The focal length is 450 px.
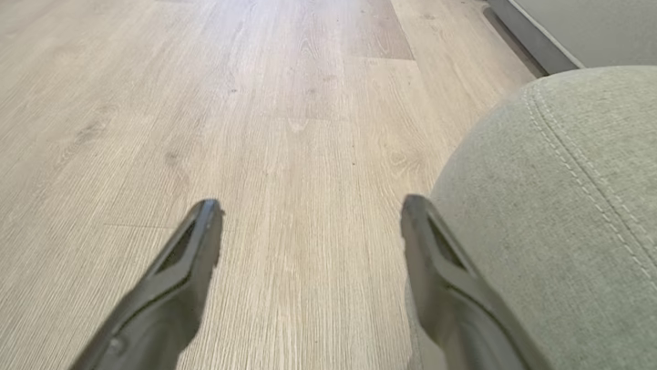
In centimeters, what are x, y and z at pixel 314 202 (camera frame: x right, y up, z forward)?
(-2.2, -2.8, 71.6)

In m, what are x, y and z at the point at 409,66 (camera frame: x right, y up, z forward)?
(0.201, 0.291, 1.110)

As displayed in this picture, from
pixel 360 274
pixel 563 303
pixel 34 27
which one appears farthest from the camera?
pixel 34 27

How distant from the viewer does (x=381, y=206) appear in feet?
2.368

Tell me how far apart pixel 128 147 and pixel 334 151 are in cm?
36.5

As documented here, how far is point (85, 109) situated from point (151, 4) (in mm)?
607

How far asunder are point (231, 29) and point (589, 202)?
1136 millimetres

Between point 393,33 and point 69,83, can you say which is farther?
point 393,33

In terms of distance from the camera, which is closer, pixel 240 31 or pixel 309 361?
pixel 309 361

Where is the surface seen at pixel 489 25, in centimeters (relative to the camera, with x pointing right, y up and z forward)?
(49.3, 48.8, 136.9)

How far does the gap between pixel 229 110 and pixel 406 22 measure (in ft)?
2.337

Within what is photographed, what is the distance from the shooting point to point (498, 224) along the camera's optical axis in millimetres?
278

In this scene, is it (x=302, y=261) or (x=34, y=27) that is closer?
(x=302, y=261)

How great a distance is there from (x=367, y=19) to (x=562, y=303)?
49.50 inches

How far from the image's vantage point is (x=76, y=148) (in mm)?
763

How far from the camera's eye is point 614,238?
211 mm

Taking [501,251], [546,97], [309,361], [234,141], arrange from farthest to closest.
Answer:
1. [234,141]
2. [309,361]
3. [546,97]
4. [501,251]

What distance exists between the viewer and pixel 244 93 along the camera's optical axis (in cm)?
95.0

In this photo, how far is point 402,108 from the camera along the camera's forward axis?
0.952 m

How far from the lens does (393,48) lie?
1.194 metres

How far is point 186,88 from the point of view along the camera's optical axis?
0.948 m

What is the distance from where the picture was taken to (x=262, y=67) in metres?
1.053

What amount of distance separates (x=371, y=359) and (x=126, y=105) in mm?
668
